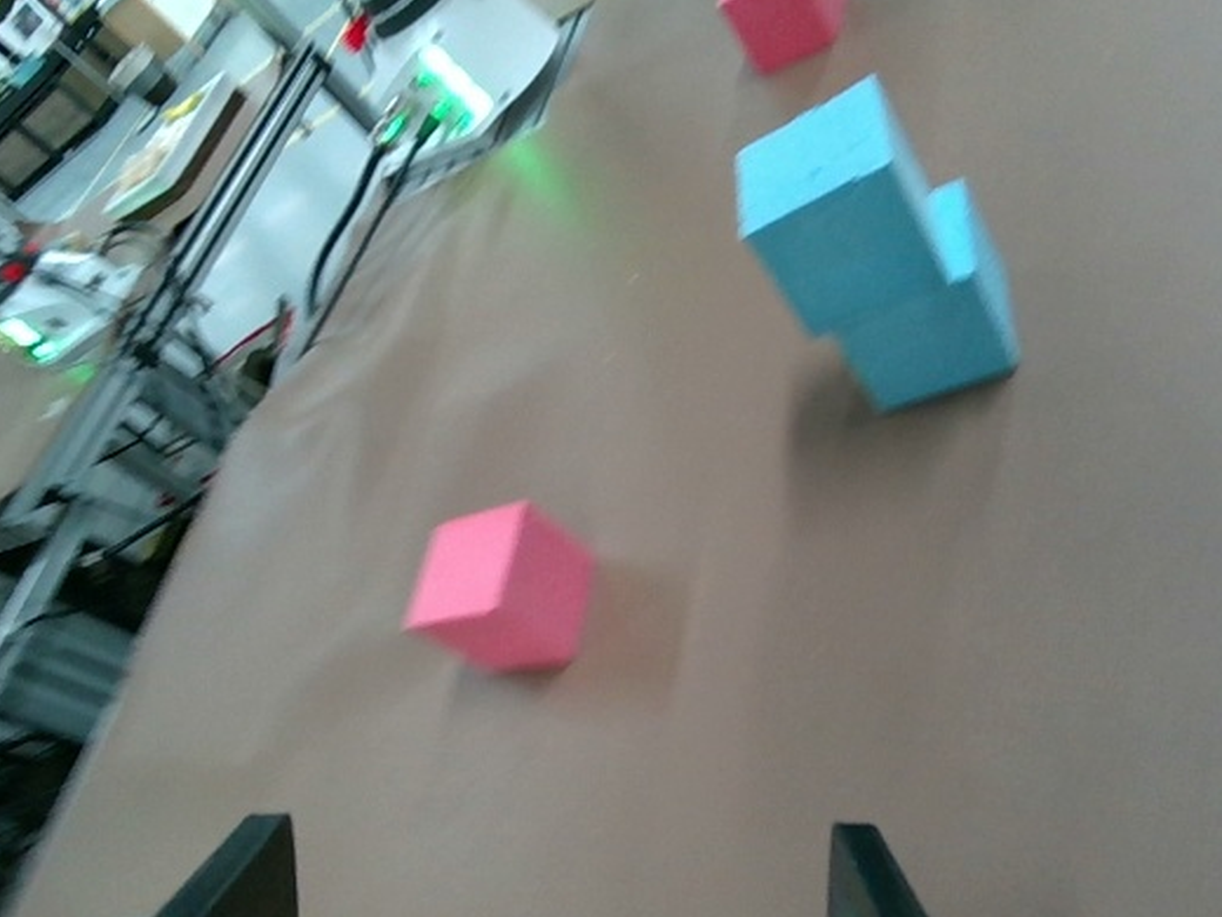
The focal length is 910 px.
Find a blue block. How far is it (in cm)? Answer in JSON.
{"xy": [830, 186], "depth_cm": 31.9}
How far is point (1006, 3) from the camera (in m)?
0.52
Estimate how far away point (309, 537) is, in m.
0.66
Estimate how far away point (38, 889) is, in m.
0.62
